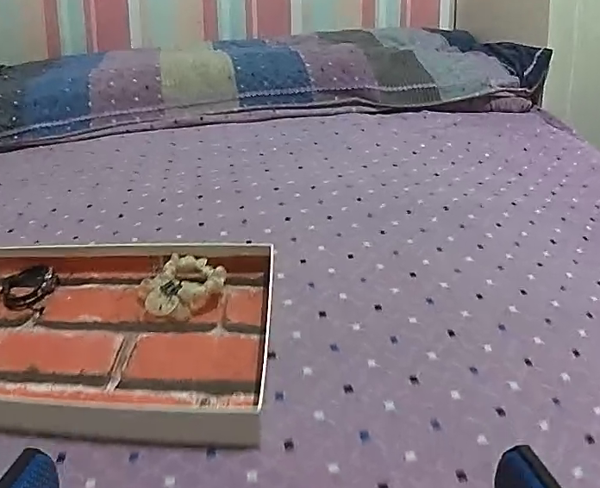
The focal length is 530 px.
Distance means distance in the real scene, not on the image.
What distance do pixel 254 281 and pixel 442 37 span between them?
4.412 ft

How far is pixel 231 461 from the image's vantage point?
0.325 meters

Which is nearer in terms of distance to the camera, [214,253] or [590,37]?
[214,253]

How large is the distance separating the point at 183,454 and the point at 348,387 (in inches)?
5.36

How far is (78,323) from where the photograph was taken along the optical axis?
1.523 ft

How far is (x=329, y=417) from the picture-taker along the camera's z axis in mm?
367

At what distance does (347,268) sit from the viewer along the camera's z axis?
559 millimetres

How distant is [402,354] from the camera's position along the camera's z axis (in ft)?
1.412

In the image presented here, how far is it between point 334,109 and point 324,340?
84.7 cm

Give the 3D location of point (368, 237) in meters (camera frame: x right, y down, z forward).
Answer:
(0.080, -0.008, 0.624)

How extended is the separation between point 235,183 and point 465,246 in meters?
0.352

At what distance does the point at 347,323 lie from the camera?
18.59 inches

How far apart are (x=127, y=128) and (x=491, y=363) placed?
0.933 m

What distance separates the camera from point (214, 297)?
1.662ft

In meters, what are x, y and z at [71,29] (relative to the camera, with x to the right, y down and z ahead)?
(-0.745, -0.739, 1.574)

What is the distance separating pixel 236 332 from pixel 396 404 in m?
0.156

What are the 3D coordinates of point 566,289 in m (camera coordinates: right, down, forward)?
(0.286, 0.042, 0.520)

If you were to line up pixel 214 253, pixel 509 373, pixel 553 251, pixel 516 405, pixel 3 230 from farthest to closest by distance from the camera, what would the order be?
pixel 3 230
pixel 553 251
pixel 214 253
pixel 509 373
pixel 516 405

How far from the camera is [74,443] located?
332mm

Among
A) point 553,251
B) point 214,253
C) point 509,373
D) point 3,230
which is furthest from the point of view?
point 3,230

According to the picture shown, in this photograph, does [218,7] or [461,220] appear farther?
[218,7]

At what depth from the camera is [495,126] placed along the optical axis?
1.169 meters

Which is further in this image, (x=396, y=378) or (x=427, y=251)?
(x=427, y=251)
